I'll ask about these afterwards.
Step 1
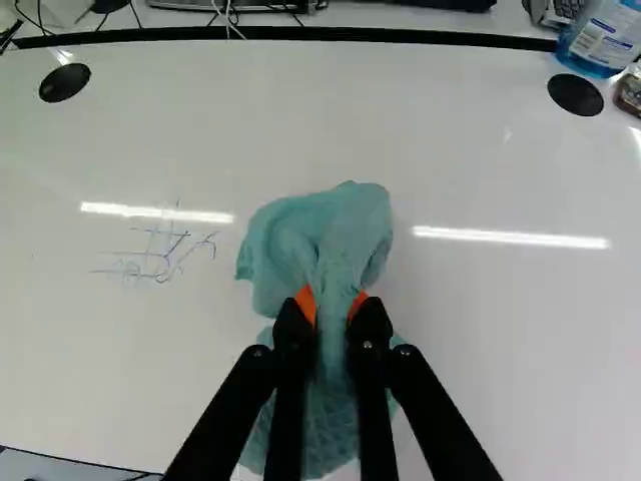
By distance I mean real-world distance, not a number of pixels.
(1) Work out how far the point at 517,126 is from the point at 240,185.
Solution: Somewhere around 40 cm.
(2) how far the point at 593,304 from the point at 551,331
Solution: It's about 6 cm.
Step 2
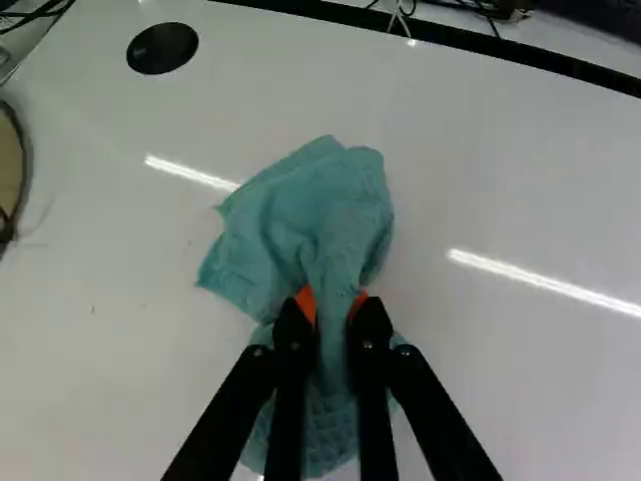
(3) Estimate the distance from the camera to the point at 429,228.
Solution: Around 22 cm.
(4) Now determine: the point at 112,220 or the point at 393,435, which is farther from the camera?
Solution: The point at 112,220.
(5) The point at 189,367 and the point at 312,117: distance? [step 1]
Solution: 35 cm or so.
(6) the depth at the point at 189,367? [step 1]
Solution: Approximately 25 cm.
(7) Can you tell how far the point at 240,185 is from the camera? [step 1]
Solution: 32 cm.
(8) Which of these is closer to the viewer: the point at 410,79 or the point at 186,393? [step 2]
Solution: The point at 186,393 is closest.
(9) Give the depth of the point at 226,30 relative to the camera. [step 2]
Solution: About 30 cm from the camera.
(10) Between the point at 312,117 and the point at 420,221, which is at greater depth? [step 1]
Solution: The point at 312,117 is further.
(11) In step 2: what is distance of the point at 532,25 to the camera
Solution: The point at 532,25 sits about 29 cm away.
